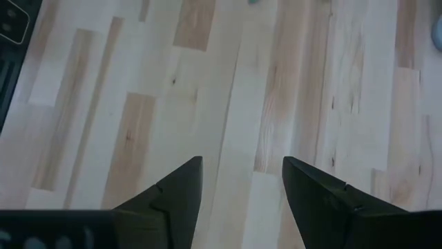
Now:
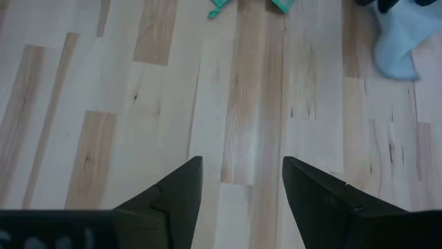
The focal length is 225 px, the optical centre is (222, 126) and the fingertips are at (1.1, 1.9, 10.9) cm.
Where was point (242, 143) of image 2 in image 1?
[278, 132]
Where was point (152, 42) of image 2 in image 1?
[192, 27]
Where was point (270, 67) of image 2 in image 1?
[312, 55]
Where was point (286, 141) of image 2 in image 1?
[324, 134]
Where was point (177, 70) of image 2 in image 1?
[215, 55]
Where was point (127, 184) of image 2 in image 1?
[163, 165]
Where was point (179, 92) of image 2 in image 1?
[216, 78]
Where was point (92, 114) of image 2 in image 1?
[133, 96]
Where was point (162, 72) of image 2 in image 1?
[201, 57]
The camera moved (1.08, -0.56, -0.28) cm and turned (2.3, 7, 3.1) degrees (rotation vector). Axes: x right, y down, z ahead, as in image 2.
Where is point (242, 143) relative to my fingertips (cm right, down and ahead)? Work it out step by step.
Same point in image 1: (278, 132)
Lens distortion: small
With the camera's turn undone = (278, 132) rotated by (-2.3, -7, -3.1) degrees = (250, 139)
Parallax in x = 250 - 242 = 8 px, too small to triangulate
Estimated depth ≈ 30.1 cm
Right of the camera = (x - centre x) × depth / focal length = (242 - 222) × 30.1 / 225 = 2.7 cm
Down from the camera = (y - centre y) × depth / focal length = (143 - 126) × 30.1 / 225 = 2.3 cm
Offset = (right, down, depth) - fingertips = (2.7, 2.3, 30.1) - (1.1, 1.9, 10.9) = (1.6, 0.4, 19.2) cm
Between the fingers? no
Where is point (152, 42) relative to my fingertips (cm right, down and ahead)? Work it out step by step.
Same point in image 1: (192, 27)
Lens distortion: small
With the camera's turn undone = (192, 27) rotated by (-2.3, -7, -3.1) degrees = (159, 38)
Parallax in x = 159 - 152 = 7 px, too small to triangulate
Estimated depth ≈ 30.7 cm
Right of the camera = (x - centre x) × depth / focal length = (152 - 222) × 30.7 / 225 = -9.6 cm
Down from the camera = (y - centre y) × depth / focal length = (42 - 126) × 30.7 / 225 = -11.5 cm
Offset = (right, down, depth) - fingertips = (-9.6, -11.5, 30.7) - (1.1, 1.9, 10.9) = (-10.7, -13.4, 19.8) cm
Between the fingers? no
